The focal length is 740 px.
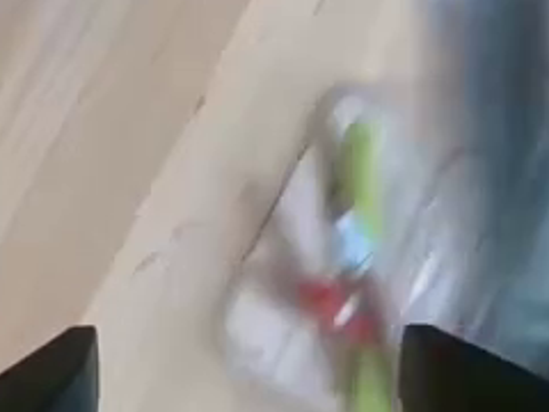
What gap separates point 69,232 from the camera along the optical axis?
0.243 metres

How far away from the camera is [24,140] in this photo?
222 mm

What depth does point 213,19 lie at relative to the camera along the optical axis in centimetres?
27.7

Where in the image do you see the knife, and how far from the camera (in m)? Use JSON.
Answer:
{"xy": [360, 179], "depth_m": 0.356}

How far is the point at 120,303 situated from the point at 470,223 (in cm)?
29.0

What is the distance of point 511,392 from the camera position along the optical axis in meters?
0.084

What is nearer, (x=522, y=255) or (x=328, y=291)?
(x=328, y=291)

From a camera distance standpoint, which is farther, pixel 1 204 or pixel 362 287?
pixel 362 287

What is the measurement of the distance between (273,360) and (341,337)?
0.153ft

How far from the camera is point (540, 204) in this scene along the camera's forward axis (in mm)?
542

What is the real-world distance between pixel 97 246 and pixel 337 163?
140 mm

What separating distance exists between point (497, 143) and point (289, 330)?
0.729ft

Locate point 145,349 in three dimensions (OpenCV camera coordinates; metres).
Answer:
(-0.051, 0.056, 0.282)

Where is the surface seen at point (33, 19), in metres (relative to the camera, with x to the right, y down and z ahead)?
(-0.073, -0.056, 0.217)

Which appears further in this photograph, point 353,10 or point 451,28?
point 451,28

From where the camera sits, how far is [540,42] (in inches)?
20.51

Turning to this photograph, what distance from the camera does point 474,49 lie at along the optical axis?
0.449 meters

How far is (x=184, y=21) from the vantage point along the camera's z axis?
0.266 metres
